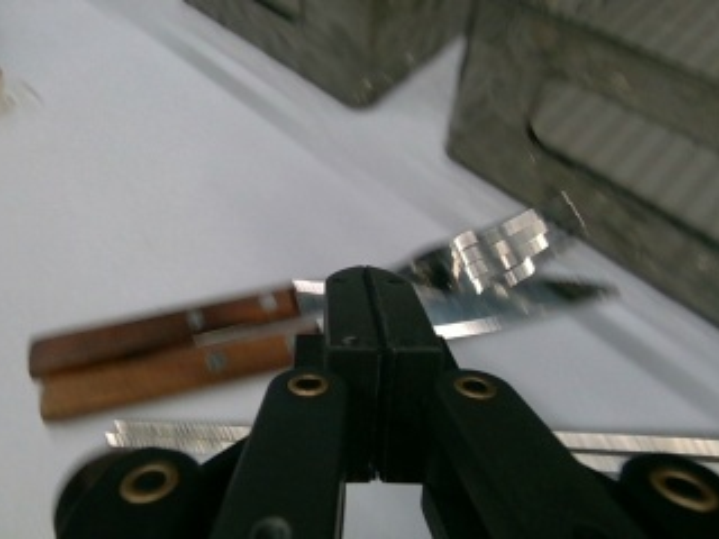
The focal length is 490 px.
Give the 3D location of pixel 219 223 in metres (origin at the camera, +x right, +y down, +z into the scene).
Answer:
(-0.059, -0.019, 0.199)

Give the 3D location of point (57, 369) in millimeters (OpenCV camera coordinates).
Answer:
(-104, 34, 158)

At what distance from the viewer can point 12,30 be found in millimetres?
267

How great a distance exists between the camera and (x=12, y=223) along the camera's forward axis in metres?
0.200

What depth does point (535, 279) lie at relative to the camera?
18.8cm

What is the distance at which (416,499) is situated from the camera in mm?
152

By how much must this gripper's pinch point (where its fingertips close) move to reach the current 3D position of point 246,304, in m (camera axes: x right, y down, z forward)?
(-0.039, 0.006, 0.060)

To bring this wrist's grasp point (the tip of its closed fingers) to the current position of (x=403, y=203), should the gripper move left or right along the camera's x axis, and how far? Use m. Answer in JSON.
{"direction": "right", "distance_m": 0.019}

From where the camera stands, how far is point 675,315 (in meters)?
0.183

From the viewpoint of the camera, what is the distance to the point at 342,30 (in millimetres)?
200

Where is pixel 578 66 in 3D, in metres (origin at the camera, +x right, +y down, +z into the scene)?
(0.064, -0.060, 0.150)

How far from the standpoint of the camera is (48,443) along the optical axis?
6.14 inches

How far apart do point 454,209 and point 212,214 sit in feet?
0.331

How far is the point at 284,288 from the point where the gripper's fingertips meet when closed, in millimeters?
69

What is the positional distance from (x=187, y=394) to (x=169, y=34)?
8.01 inches

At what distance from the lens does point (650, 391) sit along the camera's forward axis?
0.557 ft

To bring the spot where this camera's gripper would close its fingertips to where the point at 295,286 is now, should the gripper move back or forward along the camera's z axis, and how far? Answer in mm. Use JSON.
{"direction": "forward", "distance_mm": 70}

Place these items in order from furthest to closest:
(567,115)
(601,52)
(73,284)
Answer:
(73,284)
(567,115)
(601,52)

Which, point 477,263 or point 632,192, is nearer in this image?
point 632,192

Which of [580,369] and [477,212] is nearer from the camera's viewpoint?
[580,369]

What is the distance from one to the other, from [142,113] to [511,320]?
0.194 metres

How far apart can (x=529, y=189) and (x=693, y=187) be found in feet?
0.182

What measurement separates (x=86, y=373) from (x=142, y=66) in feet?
0.563

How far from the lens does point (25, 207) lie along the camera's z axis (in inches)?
8.04

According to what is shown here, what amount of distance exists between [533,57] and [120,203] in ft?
0.557

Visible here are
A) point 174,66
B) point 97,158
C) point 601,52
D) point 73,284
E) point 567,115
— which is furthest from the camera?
point 174,66
